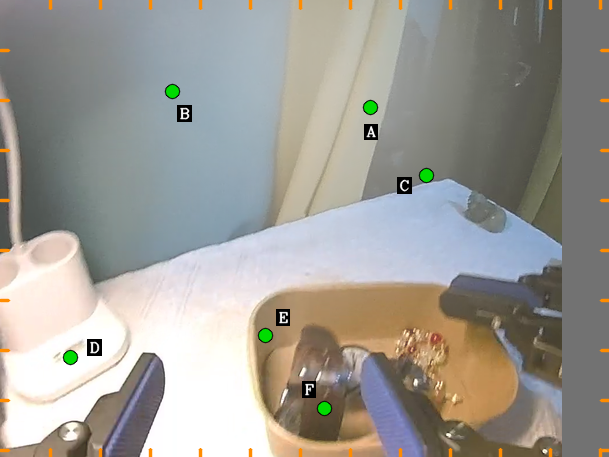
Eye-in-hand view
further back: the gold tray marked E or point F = The gold tray marked E.
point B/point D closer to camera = Point D.
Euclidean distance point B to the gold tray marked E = 20.6 cm.
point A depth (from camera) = 37.3 cm.
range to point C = 115.0 cm.
